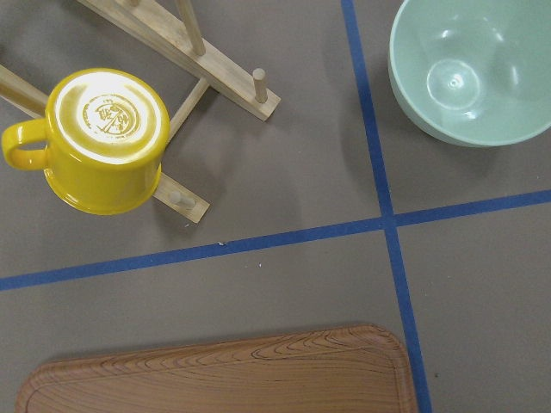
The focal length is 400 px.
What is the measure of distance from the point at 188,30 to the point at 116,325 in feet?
0.75

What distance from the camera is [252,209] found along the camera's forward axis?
1.072ft

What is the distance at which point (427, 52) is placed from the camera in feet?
1.05

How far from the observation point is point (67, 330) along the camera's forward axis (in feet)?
1.04

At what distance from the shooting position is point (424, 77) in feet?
1.06

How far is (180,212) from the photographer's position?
30.6 centimetres

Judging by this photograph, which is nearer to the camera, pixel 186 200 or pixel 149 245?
pixel 186 200

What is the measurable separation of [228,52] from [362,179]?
156mm

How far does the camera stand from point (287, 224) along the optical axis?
0.33 metres

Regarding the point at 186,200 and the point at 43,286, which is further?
the point at 43,286

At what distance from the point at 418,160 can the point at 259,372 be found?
21.0 cm

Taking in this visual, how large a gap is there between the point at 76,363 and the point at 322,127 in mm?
269

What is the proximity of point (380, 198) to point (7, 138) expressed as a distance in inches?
10.25

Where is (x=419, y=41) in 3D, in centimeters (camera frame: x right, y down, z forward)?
(11.3, -13.0, 31.2)

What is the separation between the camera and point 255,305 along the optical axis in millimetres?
319

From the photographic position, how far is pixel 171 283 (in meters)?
0.32

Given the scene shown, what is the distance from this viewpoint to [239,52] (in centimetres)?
33.9

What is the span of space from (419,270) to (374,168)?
0.09m

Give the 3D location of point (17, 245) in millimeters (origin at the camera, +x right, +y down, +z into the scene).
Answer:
(-211, 31, 325)

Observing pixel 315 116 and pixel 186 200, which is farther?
pixel 315 116

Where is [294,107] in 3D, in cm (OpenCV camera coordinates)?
(1.5, -8.5, 33.4)
